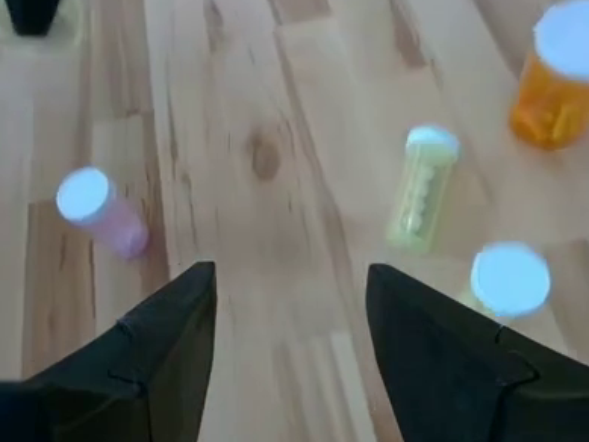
Question: Would 'it's to the right of the small white cap at (511, 268)' be a correct hint for locating the small pink bottle at (93, 206) in this photo?
Answer: No.

Question: If the wrist camera were aimed at the small pink bottle at (93, 206), which way should it pan to aim at the small white cap at (511, 268), left or right?
Answer: Right.

